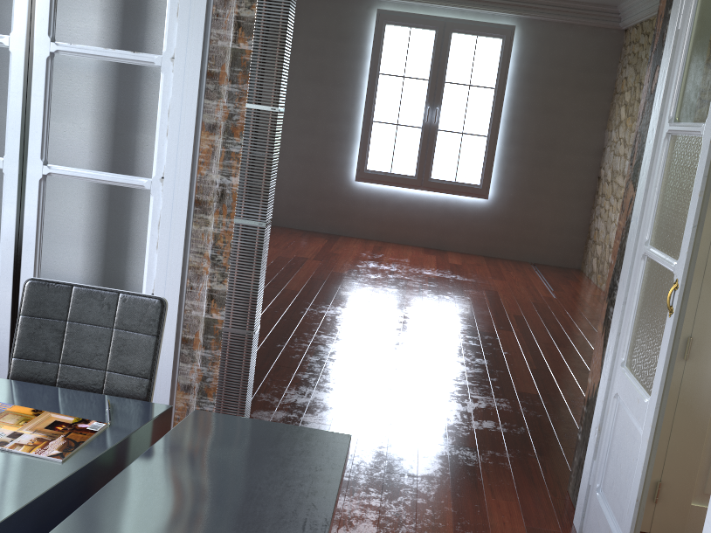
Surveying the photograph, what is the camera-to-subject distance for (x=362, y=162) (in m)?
9.06

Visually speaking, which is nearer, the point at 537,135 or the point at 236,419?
the point at 236,419

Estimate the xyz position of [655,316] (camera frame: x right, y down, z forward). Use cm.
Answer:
(99, 17, 257)

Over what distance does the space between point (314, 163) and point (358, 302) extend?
11.2ft

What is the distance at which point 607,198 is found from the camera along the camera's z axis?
839 centimetres

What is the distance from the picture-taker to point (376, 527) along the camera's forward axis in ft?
9.62

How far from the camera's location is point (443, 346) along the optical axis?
5.35m

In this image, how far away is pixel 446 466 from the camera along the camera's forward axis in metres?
3.52

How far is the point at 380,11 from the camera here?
8.74 m

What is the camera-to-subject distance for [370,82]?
889 cm

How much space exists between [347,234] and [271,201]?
6657 millimetres

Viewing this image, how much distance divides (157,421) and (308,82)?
746cm

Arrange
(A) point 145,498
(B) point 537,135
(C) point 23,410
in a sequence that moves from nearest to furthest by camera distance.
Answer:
(A) point 145,498 < (C) point 23,410 < (B) point 537,135

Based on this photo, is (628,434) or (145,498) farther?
(628,434)

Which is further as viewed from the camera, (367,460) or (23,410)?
(367,460)

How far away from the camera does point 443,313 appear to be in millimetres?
6261

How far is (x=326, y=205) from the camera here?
9.33 metres

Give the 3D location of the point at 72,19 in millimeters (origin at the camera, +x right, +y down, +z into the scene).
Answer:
(-1112, -968, 3008)

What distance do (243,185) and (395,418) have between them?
1.77 m

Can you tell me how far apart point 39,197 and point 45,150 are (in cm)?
17

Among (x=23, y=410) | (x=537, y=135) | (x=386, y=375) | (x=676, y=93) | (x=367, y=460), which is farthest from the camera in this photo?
(x=537, y=135)

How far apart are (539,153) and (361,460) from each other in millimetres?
6297

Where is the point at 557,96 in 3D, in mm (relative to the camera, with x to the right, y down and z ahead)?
(2328, -1957, 8844)
